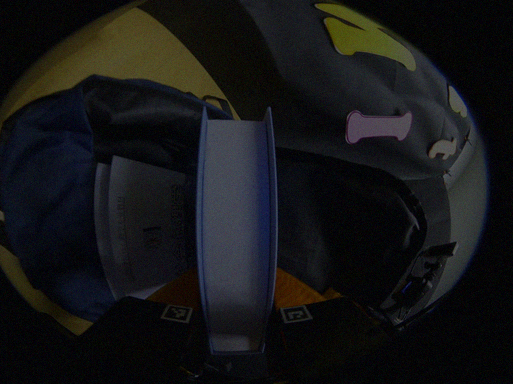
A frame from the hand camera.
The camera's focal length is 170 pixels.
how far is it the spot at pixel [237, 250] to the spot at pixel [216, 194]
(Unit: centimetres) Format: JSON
{"value_cm": 3.9}
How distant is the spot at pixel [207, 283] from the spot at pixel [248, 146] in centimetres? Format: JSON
{"value_cm": 9.9}
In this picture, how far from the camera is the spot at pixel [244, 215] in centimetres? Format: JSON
{"value_cm": 9.5}
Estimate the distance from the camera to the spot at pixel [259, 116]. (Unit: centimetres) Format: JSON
{"value_cm": 48.5}
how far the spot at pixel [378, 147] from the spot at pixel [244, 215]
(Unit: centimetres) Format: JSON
{"value_cm": 68.5}
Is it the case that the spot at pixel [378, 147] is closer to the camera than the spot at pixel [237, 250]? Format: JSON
{"value": false}
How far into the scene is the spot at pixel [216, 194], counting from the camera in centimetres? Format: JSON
{"value_cm": 9.4}
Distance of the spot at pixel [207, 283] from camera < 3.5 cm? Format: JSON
{"value": false}
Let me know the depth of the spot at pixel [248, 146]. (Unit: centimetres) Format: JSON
{"value_cm": 10.3}
